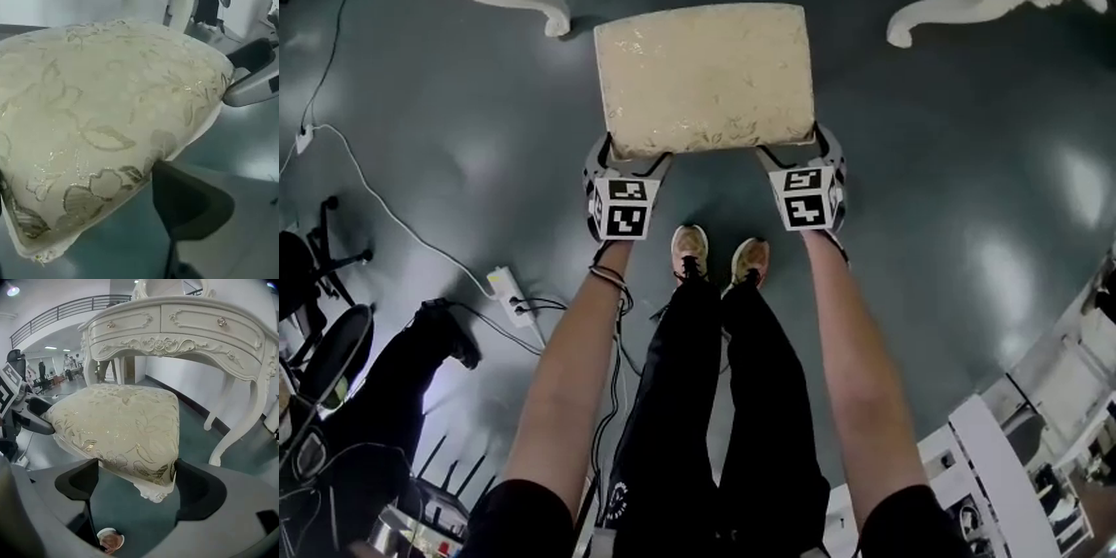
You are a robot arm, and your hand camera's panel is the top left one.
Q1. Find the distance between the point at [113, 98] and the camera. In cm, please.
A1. I'd estimate 11.4cm.

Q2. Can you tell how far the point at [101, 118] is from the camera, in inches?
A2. Its depth is about 4.2in.

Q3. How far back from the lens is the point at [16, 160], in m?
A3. 0.078m or so.

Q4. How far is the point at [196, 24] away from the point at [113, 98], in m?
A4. The distance is about 3.182m.

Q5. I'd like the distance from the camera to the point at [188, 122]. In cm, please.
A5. It's about 14.0cm away.

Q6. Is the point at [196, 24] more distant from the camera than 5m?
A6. nope

